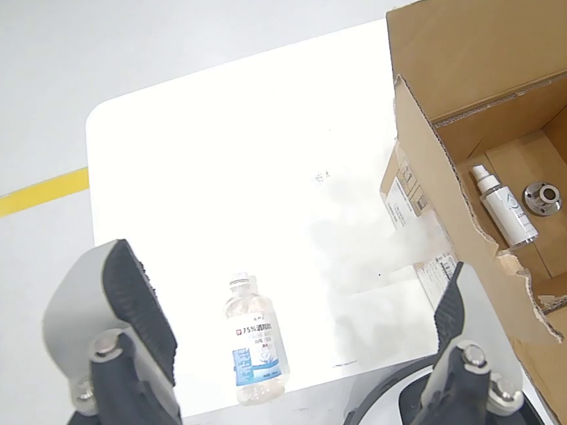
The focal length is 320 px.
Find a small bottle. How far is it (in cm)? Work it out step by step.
Location: (510, 216)
Endpoints: (478, 165), (526, 243)
Size in pixels = √((526 - 478)² + (243 - 165)²) = 92 px
Actual size ≈ 13.4 cm
Distance = focal length × actual size / size in pixels = 320 × 13.4 / 92 = 46.6 cm
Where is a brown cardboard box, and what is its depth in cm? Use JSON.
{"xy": [512, 76], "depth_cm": 34.3}
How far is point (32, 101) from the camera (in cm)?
126.7
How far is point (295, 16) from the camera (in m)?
1.237
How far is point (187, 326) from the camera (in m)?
0.498
